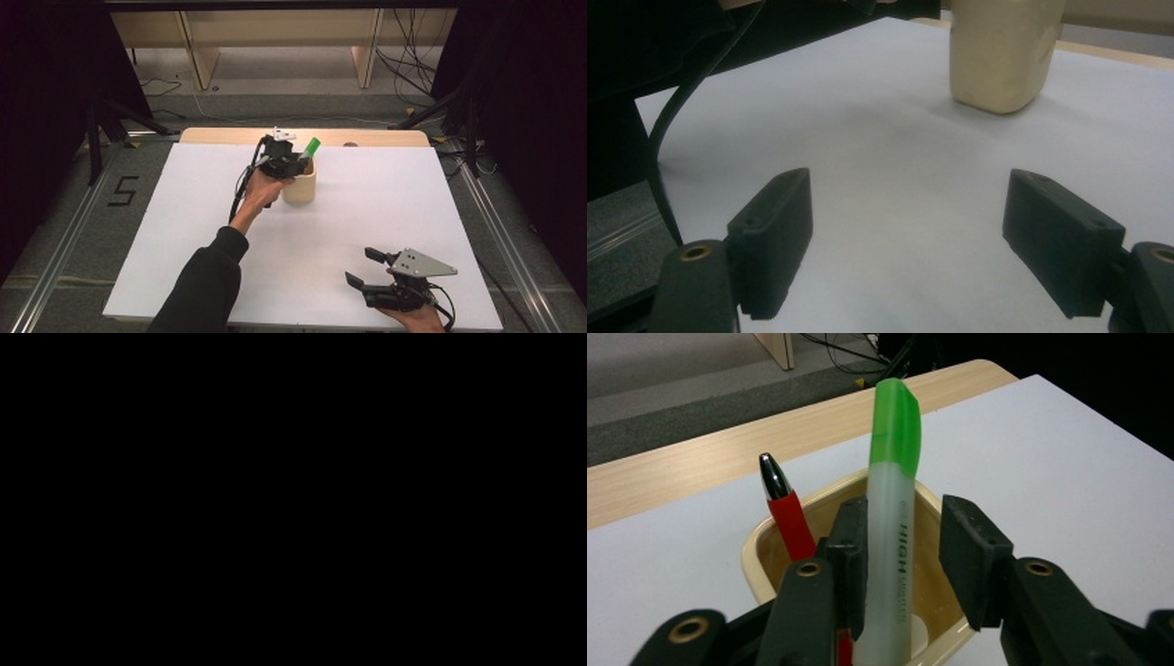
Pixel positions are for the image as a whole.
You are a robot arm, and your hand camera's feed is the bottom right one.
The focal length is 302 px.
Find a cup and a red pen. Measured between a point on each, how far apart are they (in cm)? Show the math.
Cup: pixel (759, 541), depth ~ 11.8 cm
Red pen: pixel (791, 520), depth ~ 11.3 cm
Offset across the image ~ 1.7 cm
Depth offset = 11.8 - 11.3 = 0.5 cm
Straight-line distance = sqrt(offset across the image**2 + depth offset**2) = sqrt(1.7**2 + 0.5**2) = 1.8 cm
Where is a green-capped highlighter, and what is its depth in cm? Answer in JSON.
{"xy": [892, 541], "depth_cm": 9.8}
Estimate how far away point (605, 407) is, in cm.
131.6
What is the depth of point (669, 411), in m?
1.343
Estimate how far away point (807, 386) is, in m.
1.560
